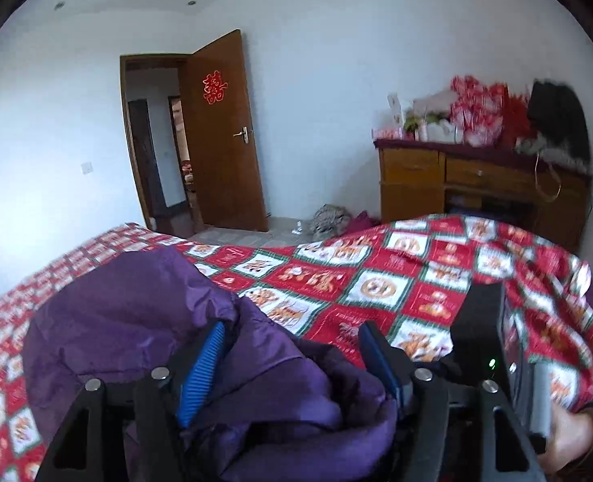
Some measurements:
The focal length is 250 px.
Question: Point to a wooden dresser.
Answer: <478, 183>

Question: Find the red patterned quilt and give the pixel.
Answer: <385, 288>

